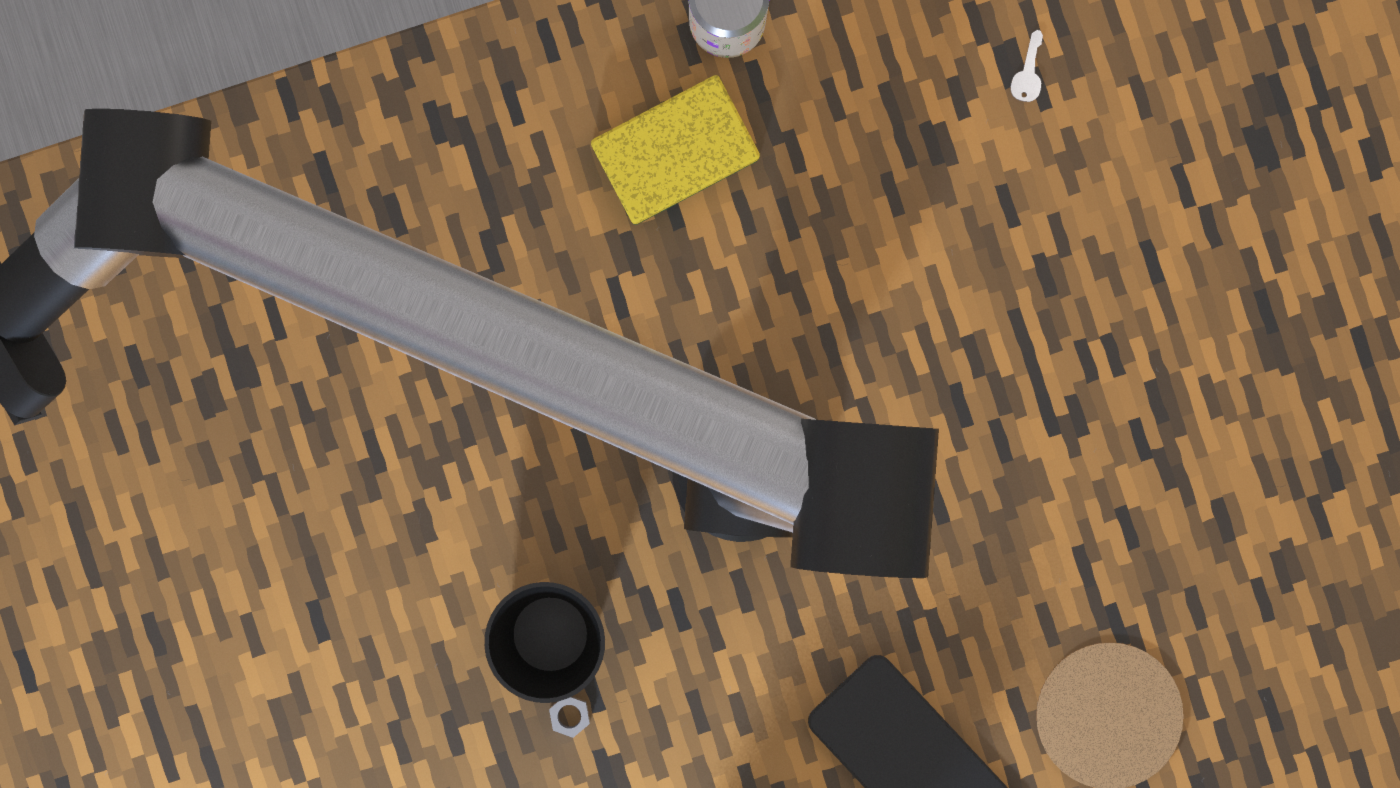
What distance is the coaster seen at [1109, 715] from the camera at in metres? 2.30 m
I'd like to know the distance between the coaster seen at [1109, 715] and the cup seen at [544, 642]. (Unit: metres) 0.39 m
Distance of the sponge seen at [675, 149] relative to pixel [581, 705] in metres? 0.39 m
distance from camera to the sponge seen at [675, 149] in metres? 2.28 m
